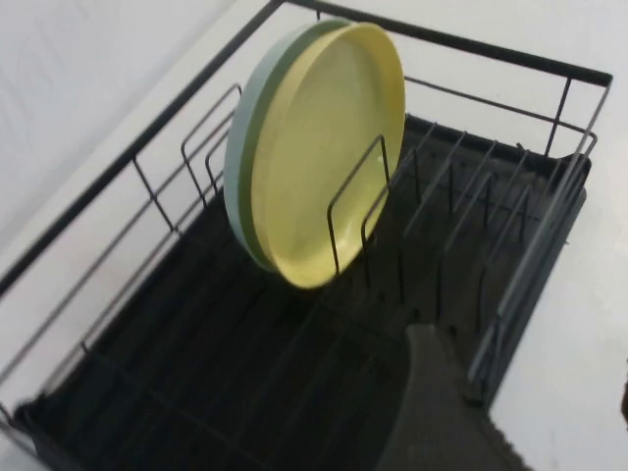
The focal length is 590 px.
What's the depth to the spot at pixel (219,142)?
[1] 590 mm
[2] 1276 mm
1
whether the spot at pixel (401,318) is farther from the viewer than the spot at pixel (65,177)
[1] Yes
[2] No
2
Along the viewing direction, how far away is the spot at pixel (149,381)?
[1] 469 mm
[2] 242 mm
1
